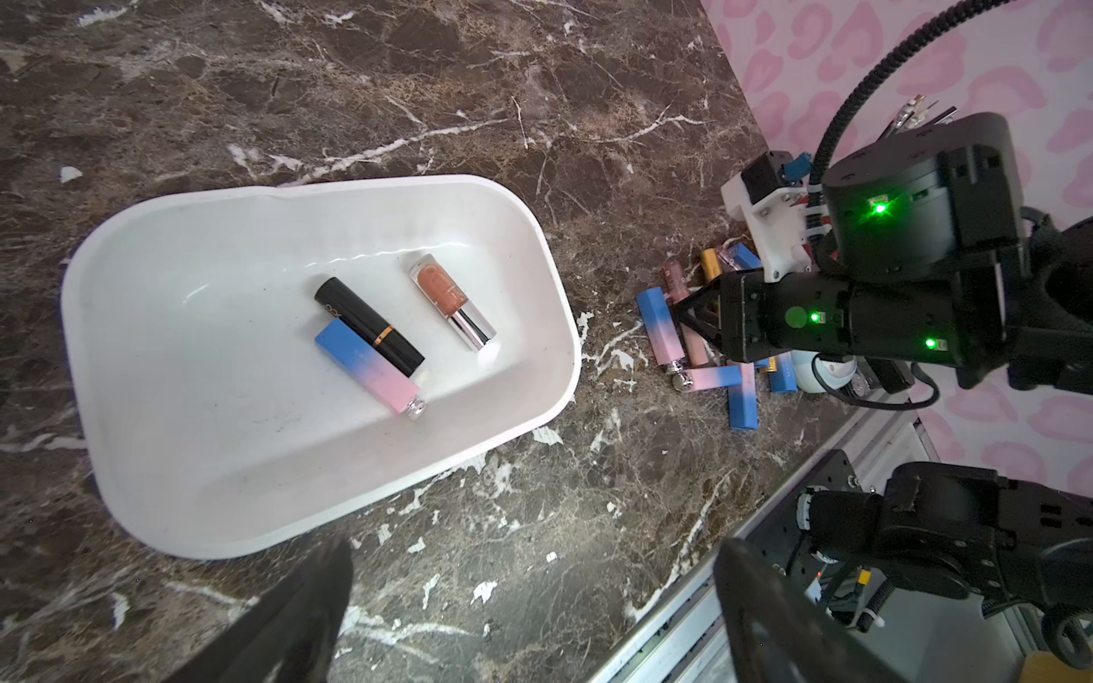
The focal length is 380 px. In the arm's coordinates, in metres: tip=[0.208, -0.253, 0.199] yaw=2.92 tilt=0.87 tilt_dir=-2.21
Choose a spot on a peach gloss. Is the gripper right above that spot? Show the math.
Peach gloss: pixel (453, 302)
Where the gripper would land: (412, 502)
Gap right in the image ≈ 0.014 m
Gap up in the image ≈ 0.129 m
Image right, in the arm's axes = (cos(yaw), sin(yaw)) = (cos(2.92), sin(2.92)) = (-0.976, 0.220)
Image up, in the arm's axes = (-sin(yaw), cos(yaw)) = (-0.220, -0.976)
Move = gap right × image right + gap up × image up = 0.014 × (-0.976, 0.220) + 0.129 × (-0.220, -0.976) = (-0.042, -0.123) m
Target = tip + move = (0.208, -0.253) + (-0.042, -0.123) = (0.166, -0.376) m
Distance to move = √((-0.042)² + (-0.123)²) = 0.130 m
Lined up (within 0.02 m)? 0.130 ≥ 0.02, so no
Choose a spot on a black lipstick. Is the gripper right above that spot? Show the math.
Black lipstick: pixel (370, 325)
Where the gripper would land: (412, 502)
Gap right in the image ≈ -0.040 m
Gap up in the image ≈ 0.106 m
Image right, in the arm's axes = (cos(yaw), sin(yaw)) = (cos(2.92), sin(2.92)) = (-0.976, 0.220)
Image up, in the arm's axes = (-sin(yaw), cos(yaw)) = (-0.220, -0.976)
Move = gap right × image right + gap up × image up = -0.040 × (-0.976, 0.220) + 0.106 × (-0.220, -0.976) = (0.016, -0.112) m
Target = tip + move = (0.208, -0.253) + (0.016, -0.112) = (0.224, -0.365) m
Distance to move = √(0.016² + (-0.112)²) = 0.113 m
Lined up (within 0.02 m)? 0.113 ≥ 0.02, so no
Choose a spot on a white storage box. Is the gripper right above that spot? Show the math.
White storage box: pixel (557, 284)
Where the gripper would land: (412, 502)
Gap right in the image ≈ 0.075 m
Gap up in the image ≈ 0.135 m
Image right, in the arm's axes = (cos(yaw), sin(yaw)) = (cos(2.92), sin(2.92)) = (-0.976, 0.220)
Image up, in the arm's axes = (-sin(yaw), cos(yaw)) = (-0.220, -0.976)
Move = gap right × image right + gap up × image up = 0.075 × (-0.976, 0.220) + 0.135 × (-0.220, -0.976) = (-0.103, -0.115) m
Target = tip + move = (0.208, -0.253) + (-0.103, -0.115) = (0.105, -0.368) m
Distance to move = √((-0.103)² + (-0.115)²) = 0.154 m
Lined up (within 0.02 m)? 0.154 ≥ 0.02, so no
